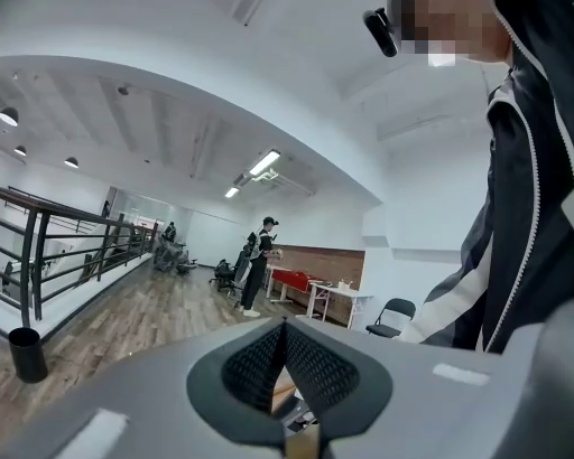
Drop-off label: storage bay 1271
Is the spot at [423, 143] at less than 4 m from the camera? (yes/no)
yes
Depth to the spot at [391, 254], please. Report lengths in metres. Reply in plain English.
Its depth is about 2.28 m.
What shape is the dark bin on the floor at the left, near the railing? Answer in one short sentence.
The bin is roughly cylindrical.
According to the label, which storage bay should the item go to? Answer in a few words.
Storage bay 1271
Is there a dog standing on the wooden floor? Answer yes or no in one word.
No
Looking at this photo, would you say the spot at [307, 103] is nearer to the camera than the person at [258, 270]? (yes/no)
yes
Tell me which of the spot at [424, 267] and the spot at [160, 159] is more distant from the lens. Reply in plain English.
The farther one is the spot at [160, 159].
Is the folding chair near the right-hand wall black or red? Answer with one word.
Black
